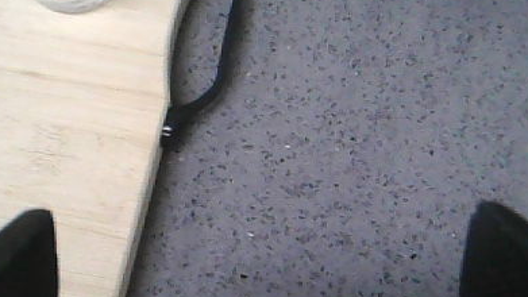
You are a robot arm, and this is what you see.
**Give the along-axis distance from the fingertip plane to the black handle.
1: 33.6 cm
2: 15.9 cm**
2

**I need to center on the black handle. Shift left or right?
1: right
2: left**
2

